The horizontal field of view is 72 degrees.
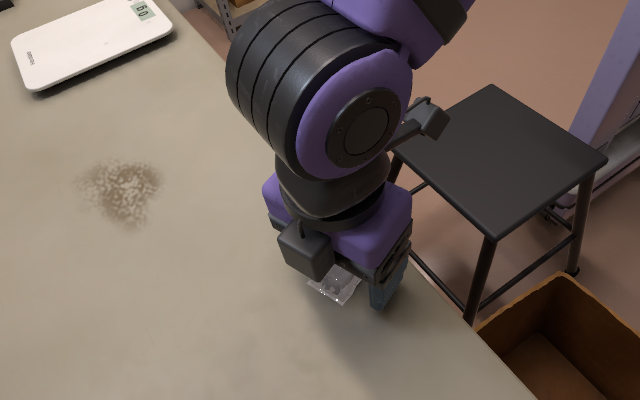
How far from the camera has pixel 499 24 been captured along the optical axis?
1819mm

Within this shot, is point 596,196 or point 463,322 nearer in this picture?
point 463,322

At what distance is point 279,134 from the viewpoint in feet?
0.636

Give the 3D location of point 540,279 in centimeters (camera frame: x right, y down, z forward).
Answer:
(57.8, 20.8, 114.6)

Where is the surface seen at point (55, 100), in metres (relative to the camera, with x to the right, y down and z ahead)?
(-0.363, -0.136, 0.600)

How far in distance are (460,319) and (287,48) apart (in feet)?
0.871

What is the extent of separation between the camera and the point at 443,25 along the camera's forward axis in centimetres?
19.9

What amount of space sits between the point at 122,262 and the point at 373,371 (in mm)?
261

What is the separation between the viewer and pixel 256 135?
0.512 meters

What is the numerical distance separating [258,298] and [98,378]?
14.5 cm

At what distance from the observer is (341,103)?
0.186m

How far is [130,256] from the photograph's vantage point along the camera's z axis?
1.415 feet

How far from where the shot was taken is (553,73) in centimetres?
160.5

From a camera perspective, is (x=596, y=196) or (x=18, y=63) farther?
(x=596, y=196)

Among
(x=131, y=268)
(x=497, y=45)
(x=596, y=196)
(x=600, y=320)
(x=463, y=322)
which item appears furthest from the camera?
(x=497, y=45)

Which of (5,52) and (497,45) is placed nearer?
(5,52)

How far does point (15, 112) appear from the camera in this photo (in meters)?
0.594

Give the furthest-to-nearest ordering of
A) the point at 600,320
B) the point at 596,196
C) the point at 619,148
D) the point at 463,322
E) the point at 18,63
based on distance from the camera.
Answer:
the point at 596,196, the point at 619,148, the point at 18,63, the point at 600,320, the point at 463,322

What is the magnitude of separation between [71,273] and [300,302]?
23.1 cm

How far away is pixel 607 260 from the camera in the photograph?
3.791ft

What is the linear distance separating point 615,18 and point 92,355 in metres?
2.130

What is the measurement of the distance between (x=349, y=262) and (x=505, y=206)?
1.828 feet

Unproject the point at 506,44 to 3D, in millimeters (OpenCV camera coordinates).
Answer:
(740, -617, 1736)
